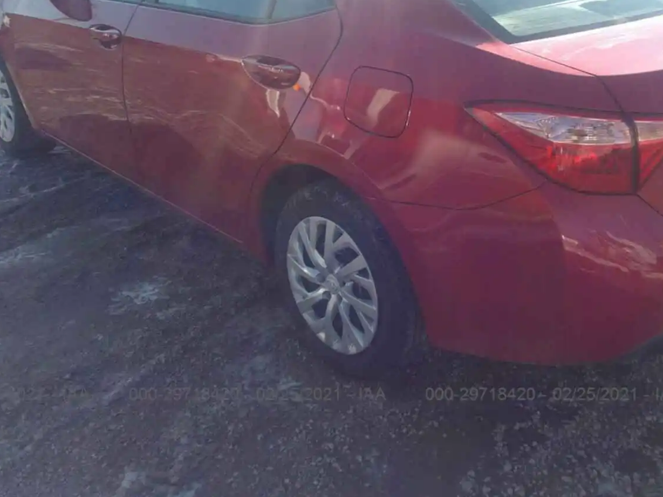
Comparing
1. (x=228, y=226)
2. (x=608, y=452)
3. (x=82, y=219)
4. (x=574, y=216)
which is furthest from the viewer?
(x=82, y=219)

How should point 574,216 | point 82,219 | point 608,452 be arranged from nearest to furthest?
point 574,216 < point 608,452 < point 82,219

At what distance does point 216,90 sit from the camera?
125 inches

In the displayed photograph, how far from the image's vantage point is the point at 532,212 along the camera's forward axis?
225 cm

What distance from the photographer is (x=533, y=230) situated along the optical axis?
226 centimetres

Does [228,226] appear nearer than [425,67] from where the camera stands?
No

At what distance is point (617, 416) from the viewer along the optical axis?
2.82 metres

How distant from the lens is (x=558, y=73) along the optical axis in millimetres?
2214

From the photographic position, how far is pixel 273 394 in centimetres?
306

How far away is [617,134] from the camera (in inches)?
84.7

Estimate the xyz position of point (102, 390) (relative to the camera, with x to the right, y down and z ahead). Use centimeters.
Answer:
(-82, 51, 314)

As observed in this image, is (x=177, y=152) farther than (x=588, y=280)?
Yes

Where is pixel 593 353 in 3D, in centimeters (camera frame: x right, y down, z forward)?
(76, 30, 238)

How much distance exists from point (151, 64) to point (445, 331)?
1.73 metres

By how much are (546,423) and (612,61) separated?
4.12 ft

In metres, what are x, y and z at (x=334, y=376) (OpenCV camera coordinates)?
(0.02, 0.47, 3.13)

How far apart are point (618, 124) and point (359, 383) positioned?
140cm

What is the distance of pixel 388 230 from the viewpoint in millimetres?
2640

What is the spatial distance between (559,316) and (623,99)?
2.09ft

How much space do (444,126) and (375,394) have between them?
1.10 meters

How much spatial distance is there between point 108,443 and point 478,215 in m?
1.45

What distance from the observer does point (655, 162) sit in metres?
2.19

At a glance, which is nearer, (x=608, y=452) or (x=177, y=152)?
(x=608, y=452)
